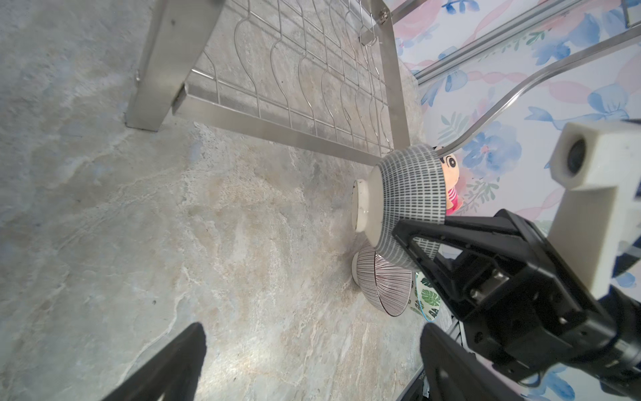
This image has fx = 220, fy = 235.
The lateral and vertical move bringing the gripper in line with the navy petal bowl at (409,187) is 3 in right and 1 in up.
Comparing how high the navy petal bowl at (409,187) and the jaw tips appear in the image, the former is higher.
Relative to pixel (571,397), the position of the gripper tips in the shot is higher.
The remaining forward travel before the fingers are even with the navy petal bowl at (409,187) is 4 in.
